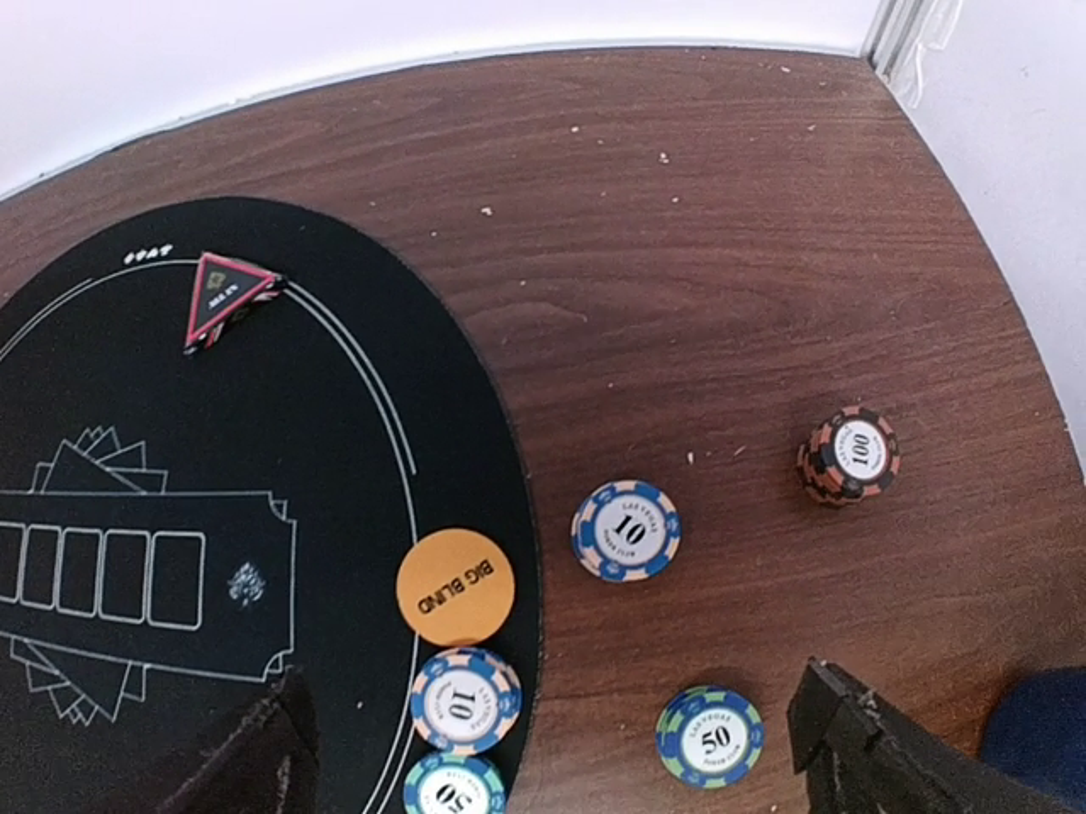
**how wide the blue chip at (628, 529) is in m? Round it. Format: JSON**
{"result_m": 0.04}

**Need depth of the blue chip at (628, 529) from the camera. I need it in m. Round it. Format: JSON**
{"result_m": 0.22}

